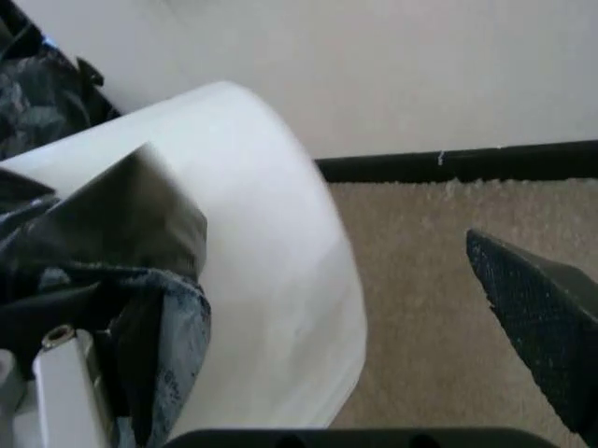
The range from the camera to the spot at 539,101 is 36.2 cm.
Comparing how far the spot at 373,188 and the spot at 589,265 are from the camera, the nearer is the spot at 589,265.
In this image, the depth of the spot at 506,349 is roughly 37.7 cm.
The actual distance between the spot at 373,188 and the spot at 492,78 is close to 25.2 cm.
The z-distance from the camera to the spot at 492,78 is 36.4 cm.
